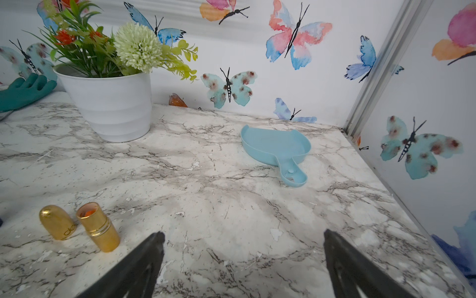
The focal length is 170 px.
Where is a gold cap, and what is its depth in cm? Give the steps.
Pixel: (57, 221)
Opposite edges: (44, 207), (69, 236)
Span in the image = √((69 − 44)² + (236 − 207)²) = 38 px
Physical span ≈ 3.9 cm
Distance from the camera = focal length × physical span ÷ span in the image = 170 × 3.9 ÷ 38 = 17.4 cm
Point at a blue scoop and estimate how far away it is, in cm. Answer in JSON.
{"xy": [278, 148], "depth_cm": 33.4}
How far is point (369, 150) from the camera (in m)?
0.43
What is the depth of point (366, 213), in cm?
25.1
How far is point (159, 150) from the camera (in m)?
0.31
